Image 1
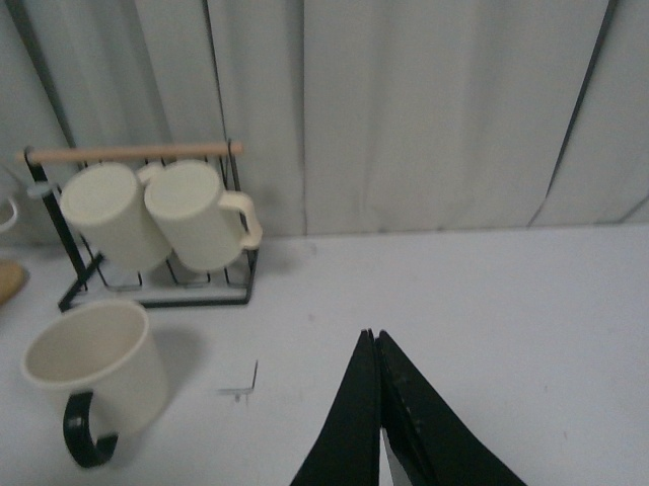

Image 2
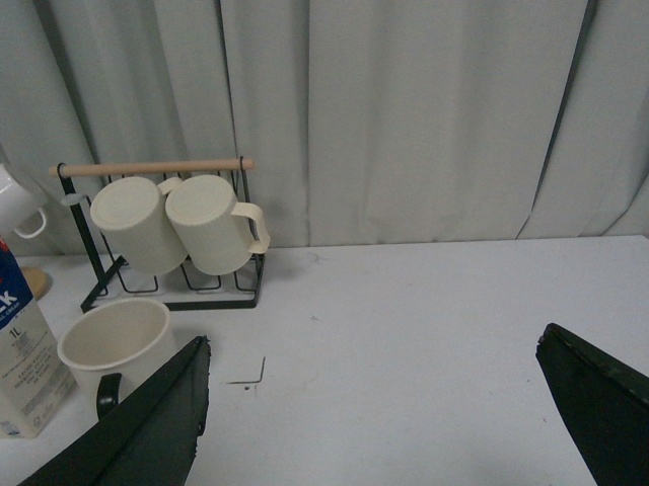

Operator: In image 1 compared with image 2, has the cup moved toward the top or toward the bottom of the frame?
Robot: toward the bottom
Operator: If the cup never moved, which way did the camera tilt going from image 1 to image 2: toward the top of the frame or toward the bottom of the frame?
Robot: toward the bottom of the frame
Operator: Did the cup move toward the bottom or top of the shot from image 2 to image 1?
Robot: bottom
